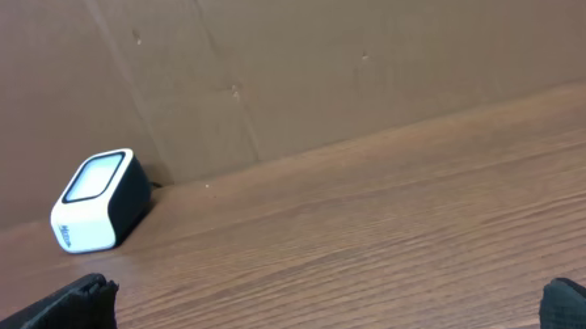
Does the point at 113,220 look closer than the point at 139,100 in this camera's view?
Yes

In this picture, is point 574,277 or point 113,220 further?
point 113,220

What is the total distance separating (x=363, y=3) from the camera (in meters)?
0.542

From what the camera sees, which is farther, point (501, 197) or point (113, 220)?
point (113, 220)

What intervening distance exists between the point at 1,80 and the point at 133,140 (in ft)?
0.645

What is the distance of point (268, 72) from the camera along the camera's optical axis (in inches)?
23.64

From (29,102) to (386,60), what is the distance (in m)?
0.525

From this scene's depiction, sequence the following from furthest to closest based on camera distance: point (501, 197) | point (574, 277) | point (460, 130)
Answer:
1. point (460, 130)
2. point (501, 197)
3. point (574, 277)

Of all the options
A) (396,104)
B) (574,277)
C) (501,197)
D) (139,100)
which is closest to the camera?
(574,277)

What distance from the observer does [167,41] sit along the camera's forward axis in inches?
23.46

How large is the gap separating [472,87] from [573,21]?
0.507 ft

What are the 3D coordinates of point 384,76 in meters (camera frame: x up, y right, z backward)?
(0.124, 0.130, -0.583)

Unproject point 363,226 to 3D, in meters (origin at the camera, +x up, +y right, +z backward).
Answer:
(-0.062, 0.073, -0.433)

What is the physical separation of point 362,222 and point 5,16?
55.3cm

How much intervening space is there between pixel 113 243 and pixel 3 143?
0.289 metres

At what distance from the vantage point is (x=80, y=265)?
563 mm

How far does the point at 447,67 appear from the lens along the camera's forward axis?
567mm

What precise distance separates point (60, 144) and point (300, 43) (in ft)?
1.332

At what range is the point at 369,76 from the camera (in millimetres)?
586

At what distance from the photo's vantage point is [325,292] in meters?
0.368

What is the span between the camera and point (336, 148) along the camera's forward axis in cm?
61.4

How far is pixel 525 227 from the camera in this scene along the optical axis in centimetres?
34.8

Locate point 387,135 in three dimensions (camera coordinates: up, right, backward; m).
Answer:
(0.041, 0.136, -0.597)
